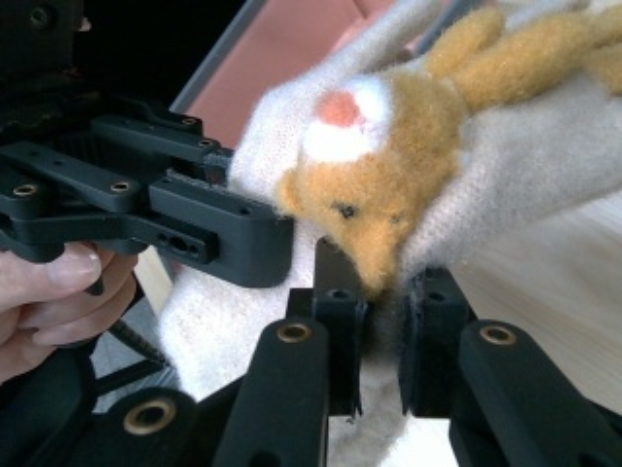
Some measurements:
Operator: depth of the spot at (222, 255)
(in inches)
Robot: Depth: 4.8 in.
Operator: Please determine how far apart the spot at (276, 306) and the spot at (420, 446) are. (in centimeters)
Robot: ~15.2 cm
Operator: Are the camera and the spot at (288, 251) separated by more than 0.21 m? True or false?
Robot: false
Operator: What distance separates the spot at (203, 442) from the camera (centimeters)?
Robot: It's about 5.4 cm away.
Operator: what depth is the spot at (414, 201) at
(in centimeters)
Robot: That's 8.3 cm.
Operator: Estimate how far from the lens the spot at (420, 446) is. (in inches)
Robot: Somewhere near 9.0 in.
